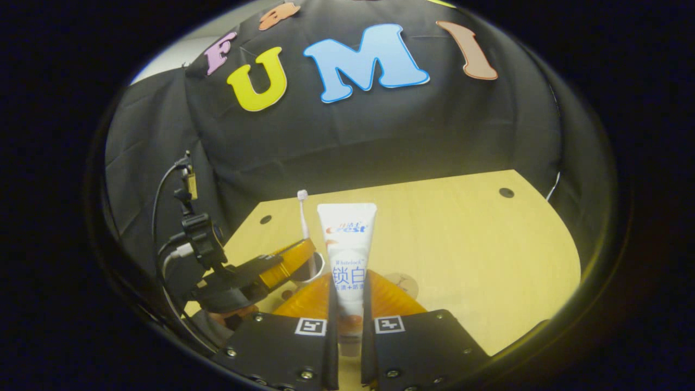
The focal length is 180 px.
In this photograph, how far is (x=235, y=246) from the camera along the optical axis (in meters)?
0.499

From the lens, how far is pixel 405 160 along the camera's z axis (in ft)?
1.855

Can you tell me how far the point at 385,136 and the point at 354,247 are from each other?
51.3 cm

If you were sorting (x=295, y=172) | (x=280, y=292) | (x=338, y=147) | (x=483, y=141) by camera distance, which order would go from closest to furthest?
(x=280, y=292), (x=483, y=141), (x=338, y=147), (x=295, y=172)

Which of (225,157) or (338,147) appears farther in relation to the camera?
(225,157)

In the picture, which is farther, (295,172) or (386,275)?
(295,172)

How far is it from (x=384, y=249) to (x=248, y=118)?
785 mm

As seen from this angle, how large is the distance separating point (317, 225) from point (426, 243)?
0.322 m

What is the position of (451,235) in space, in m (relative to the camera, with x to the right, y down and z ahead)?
(0.243, 0.105, 0.345)

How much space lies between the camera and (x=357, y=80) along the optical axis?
1.461 feet

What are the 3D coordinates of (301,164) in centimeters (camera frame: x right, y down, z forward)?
(-18.8, -14.6, 69.4)

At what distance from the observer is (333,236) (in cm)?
11.3

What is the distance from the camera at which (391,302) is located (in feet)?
0.286

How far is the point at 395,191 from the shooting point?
580 millimetres

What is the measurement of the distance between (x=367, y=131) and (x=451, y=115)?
290 mm

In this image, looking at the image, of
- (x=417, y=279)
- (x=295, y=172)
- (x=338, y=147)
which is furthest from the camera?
(x=295, y=172)

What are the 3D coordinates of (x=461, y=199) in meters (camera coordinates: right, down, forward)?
(0.333, 0.012, 0.433)

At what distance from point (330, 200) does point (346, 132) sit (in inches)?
11.17

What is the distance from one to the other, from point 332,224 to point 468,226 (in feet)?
1.276

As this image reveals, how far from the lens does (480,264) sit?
0.251 m

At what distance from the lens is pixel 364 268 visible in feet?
0.381

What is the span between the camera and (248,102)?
1.870 feet

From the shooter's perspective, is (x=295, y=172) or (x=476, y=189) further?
(x=295, y=172)
